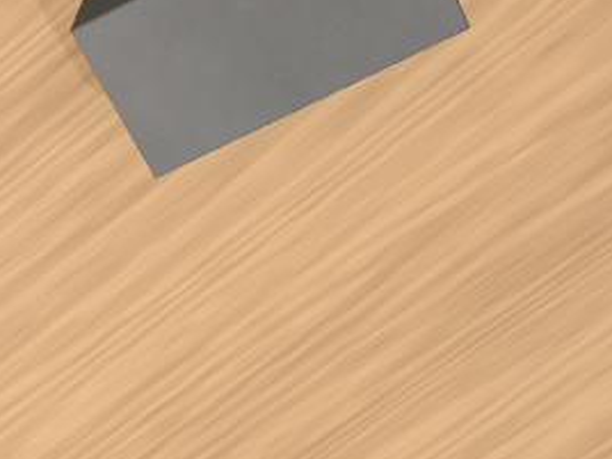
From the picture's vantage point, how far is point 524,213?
1.185ft

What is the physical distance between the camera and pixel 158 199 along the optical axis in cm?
35.0

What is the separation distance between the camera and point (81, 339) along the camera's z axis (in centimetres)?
36.8

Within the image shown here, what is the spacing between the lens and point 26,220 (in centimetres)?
35.0

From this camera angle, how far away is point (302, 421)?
387 millimetres

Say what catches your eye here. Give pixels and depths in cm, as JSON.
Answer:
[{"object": "block", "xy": [270, 14], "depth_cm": 29.2}]

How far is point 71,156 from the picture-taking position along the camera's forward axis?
1.124 feet
